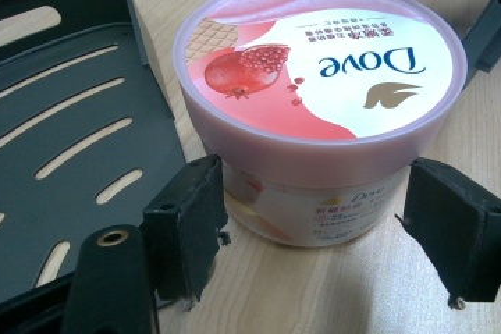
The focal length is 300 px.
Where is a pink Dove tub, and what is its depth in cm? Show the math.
Location: (322, 81)
Endpoints: (194, 123), (441, 123)
Span in pixels = 441 - 194 = 247 px
True span ≈ 6.7 cm
Distance = focal length × true span / span in pixels = 300 × 6.7 / 247 = 8.1 cm
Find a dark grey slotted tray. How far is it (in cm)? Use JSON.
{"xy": [53, 213], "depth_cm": 14.4}
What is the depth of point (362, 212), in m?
0.096
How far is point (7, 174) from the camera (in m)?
0.157
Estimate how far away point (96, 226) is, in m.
0.140
